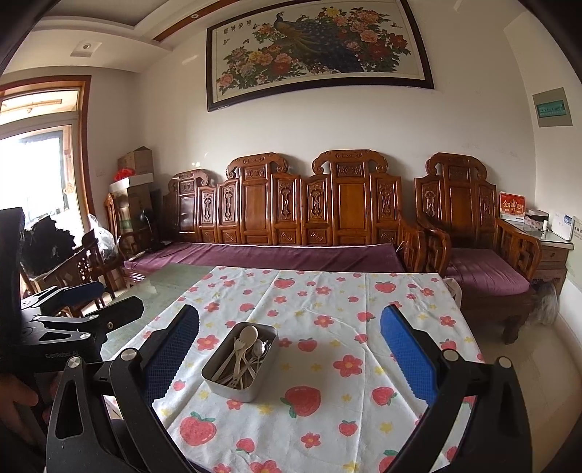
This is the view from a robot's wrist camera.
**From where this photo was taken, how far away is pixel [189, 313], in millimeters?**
103 mm

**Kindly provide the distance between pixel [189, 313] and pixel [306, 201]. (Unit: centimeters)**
149.6 cm

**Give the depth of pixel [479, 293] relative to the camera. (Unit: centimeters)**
74.9 cm

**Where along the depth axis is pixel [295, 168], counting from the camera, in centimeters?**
158.4 cm

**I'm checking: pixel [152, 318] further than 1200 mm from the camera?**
nope

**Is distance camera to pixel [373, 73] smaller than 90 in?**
yep

